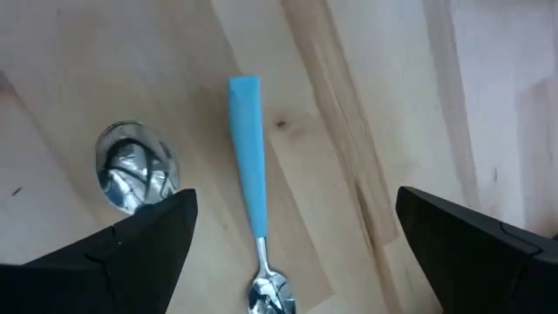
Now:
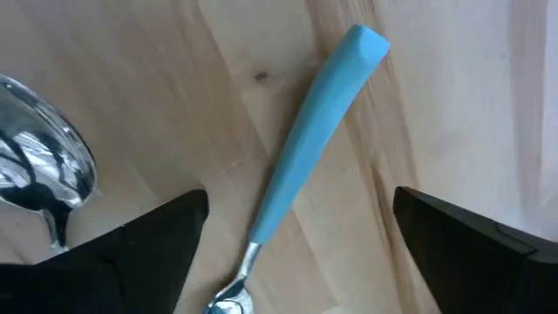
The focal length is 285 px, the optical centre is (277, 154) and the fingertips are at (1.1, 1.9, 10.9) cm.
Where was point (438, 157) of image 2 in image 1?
[402, 179]
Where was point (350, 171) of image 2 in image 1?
[339, 186]
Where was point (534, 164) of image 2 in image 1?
[470, 183]
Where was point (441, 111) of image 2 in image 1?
[400, 146]
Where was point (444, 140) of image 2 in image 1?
[404, 167]
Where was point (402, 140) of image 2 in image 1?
[375, 167]
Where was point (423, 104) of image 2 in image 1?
[387, 141]
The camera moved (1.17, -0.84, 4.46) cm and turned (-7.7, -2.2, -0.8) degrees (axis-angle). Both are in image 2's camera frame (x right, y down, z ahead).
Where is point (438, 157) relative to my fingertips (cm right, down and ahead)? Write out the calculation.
In image 1: (402, 179)
Lens distortion: small, but there's too little parallax to triangulate reliably
Estimated depth ≈ 11.3 cm
Right of the camera = (x - centre x) * depth / focal length = (438 - 277) * 11.3 / 285 = 6.4 cm
Down from the camera = (y - centre y) * depth / focal length = (157 - 154) * 11.3 / 285 = 0.1 cm
From the fingertips = (right, down, depth) - fingertips = (6.4, 0.1, 11.3) - (1.1, 1.9, 10.9) = (5.3, -1.8, 0.4) cm
If I closed now, would that point be between the fingertips? no
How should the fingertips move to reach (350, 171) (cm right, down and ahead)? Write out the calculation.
In image 1: (339, 186)
Lens distortion: small
Without the rotation = (339, 186) rotated by (7.7, 2.2, 0.8) degrees = (350, 149)
Disparity in y = 149 - 171 = -22 px
Pixels from centre = 149 - 154 = -5 px
Depth = (focal length * move down - pixels from centre * move ahead) / disparity = (285 * (-0.84) - (-5) * 4.46) / (-22) = (-239.4 - (-22.3)) / (-22) = -217.1 / (-22) = 9.9 cm
Right of the camera = (x - centre x) * depth / focal length = (350 - 277) * 9.9 / 285 = 2.5 cm
Down from the camera = (y - centre y) * depth / focal length = (171 - 154) * 9.9 / 285 = 0.6 cm
From the fingertips = (right, down, depth) - fingertips = (2.5, 0.6, 9.9) - (1.1, 1.9, 10.9) = (1.4, -1.3, -1.0) cm
If I closed now, would that point be between the fingertips? maybe
